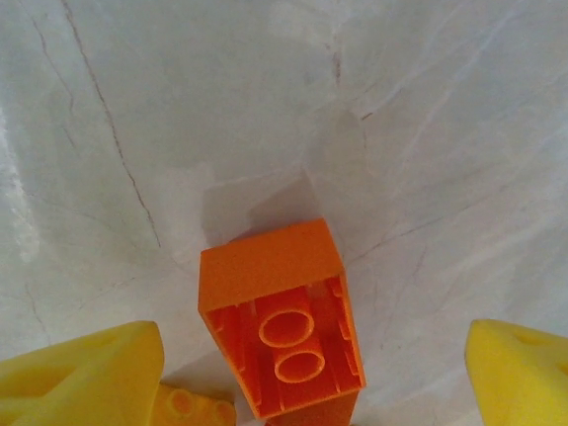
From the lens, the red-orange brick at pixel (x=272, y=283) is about 8.4 centimetres away.
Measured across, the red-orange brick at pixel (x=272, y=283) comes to 3.1 centimetres.
